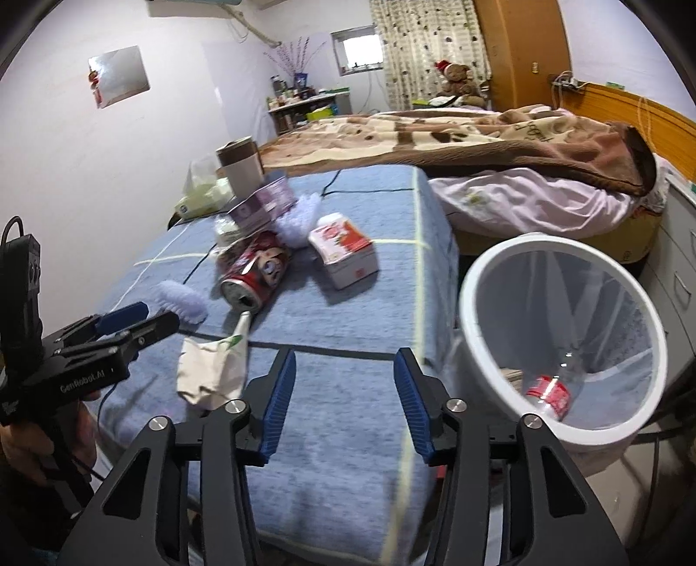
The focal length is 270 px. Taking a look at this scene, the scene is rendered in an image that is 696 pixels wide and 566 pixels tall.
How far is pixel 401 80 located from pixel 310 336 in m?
2.771

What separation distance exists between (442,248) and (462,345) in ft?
1.036

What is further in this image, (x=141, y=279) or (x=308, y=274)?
(x=141, y=279)

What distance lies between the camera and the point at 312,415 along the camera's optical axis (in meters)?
0.175

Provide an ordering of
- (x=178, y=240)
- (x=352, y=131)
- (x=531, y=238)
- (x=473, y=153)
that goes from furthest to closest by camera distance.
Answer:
(x=352, y=131) → (x=473, y=153) → (x=178, y=240) → (x=531, y=238)

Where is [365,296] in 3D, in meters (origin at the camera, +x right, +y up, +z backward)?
(0.023, -0.007, -0.255)

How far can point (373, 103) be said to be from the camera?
7.472ft

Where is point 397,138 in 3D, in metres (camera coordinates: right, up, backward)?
(0.216, 0.573, -0.894)

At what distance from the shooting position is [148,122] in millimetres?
1070

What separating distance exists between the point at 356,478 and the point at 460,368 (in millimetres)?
136

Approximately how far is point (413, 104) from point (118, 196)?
2.479 metres

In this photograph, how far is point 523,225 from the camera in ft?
1.662

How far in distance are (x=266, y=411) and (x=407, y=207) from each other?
0.346m

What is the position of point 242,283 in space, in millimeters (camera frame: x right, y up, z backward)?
(-92, 5, -241)

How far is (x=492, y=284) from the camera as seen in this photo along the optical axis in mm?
252

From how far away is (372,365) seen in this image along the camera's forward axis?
197mm

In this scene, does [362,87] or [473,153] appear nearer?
[473,153]

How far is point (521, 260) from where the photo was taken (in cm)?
25.8

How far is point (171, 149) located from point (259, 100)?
1186 mm

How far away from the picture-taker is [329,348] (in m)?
0.217

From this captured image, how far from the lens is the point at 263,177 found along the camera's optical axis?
57.7 cm

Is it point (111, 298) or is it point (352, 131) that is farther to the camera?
point (352, 131)

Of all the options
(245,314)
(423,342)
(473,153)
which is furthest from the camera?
(473,153)
